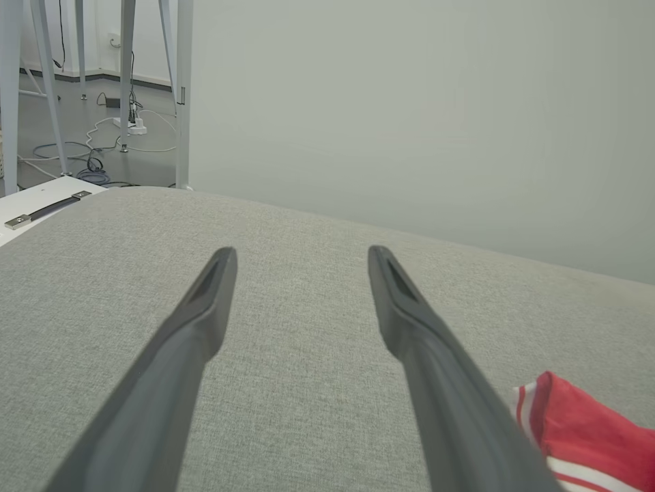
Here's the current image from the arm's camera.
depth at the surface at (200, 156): 27.5 in
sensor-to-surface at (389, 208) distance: 28.8 in
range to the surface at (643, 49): 22.0 in
